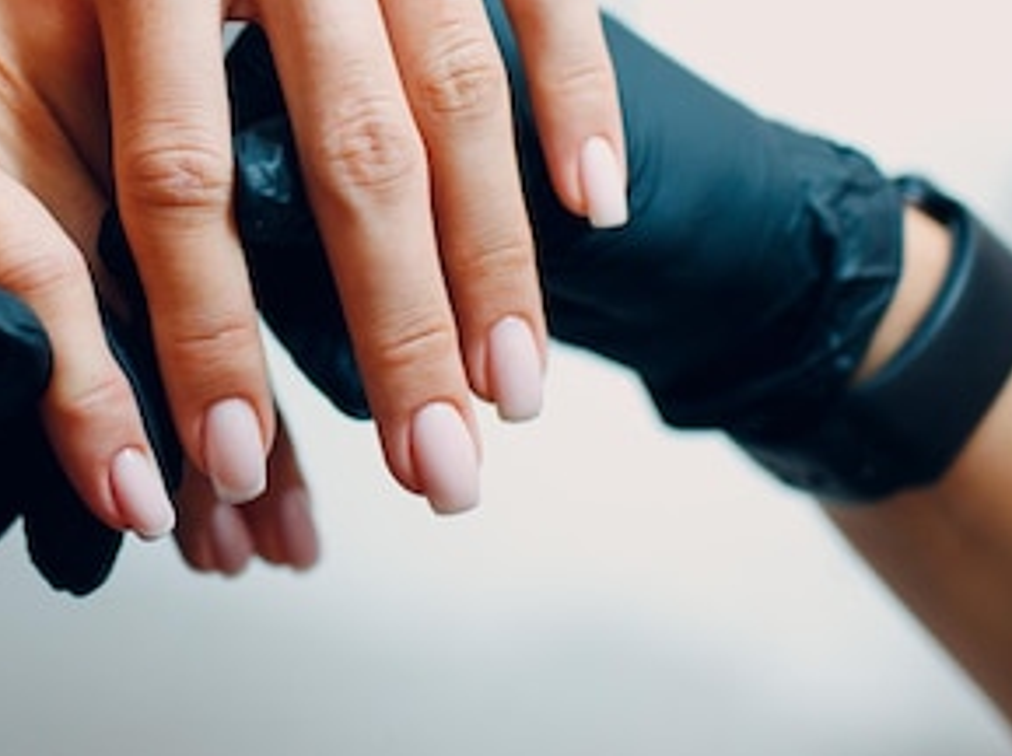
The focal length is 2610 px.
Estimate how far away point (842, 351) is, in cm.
50.6
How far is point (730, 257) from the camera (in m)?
0.492
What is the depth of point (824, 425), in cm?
51.5
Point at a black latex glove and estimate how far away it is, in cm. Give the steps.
Location: (649, 288)
Opposite edges: (243, 197), (894, 274)
Size in the image = sqrt((894 - 243)^2 + (274 - 197)^2) = 656 px
True size: about 12.5 cm
Distance = focal length * true size / size in the image = 2610 * 12.5 / 656 = 49.7 cm
